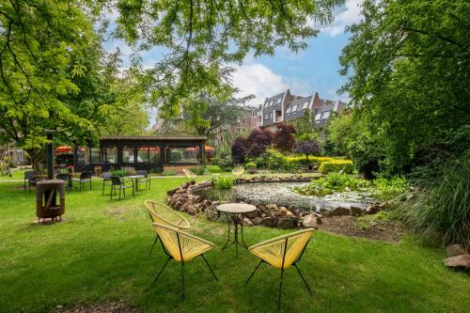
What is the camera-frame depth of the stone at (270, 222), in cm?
503.1
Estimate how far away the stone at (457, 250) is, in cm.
351.8
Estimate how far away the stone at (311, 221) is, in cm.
499.2
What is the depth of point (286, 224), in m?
4.891
